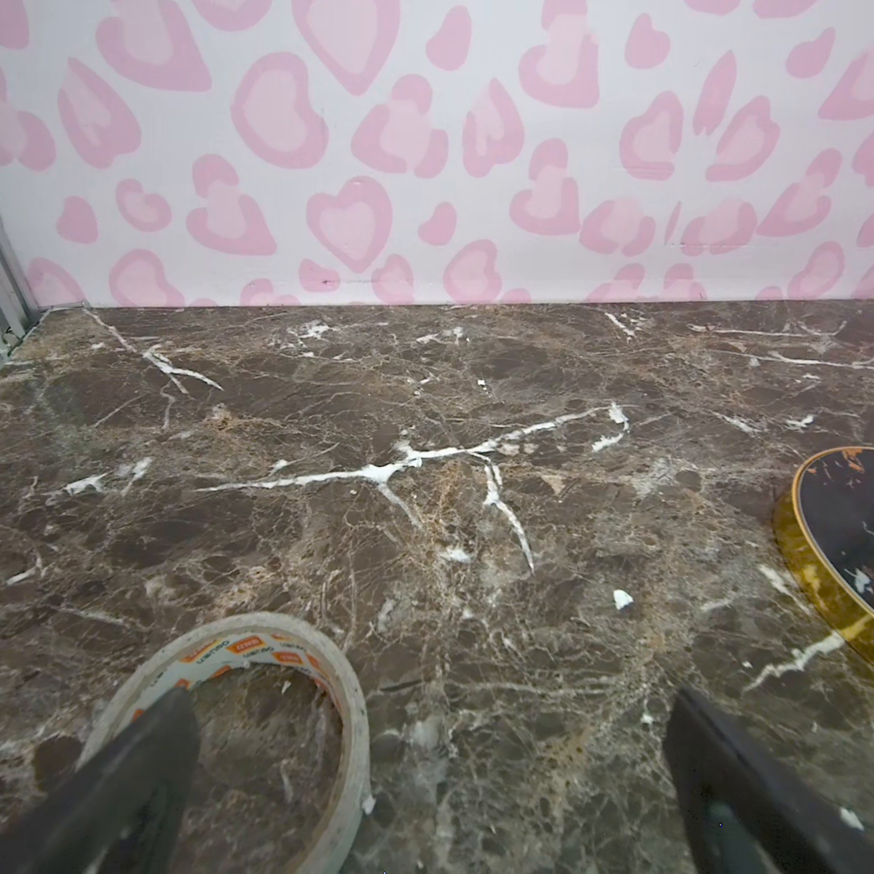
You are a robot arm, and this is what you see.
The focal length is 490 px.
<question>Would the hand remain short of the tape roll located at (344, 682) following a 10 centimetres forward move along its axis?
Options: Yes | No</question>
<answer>No</answer>
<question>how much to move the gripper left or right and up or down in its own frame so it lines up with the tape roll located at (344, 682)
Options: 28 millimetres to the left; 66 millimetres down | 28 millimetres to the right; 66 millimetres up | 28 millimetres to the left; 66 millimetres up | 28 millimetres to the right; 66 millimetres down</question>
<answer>28 millimetres to the left; 66 millimetres down</answer>
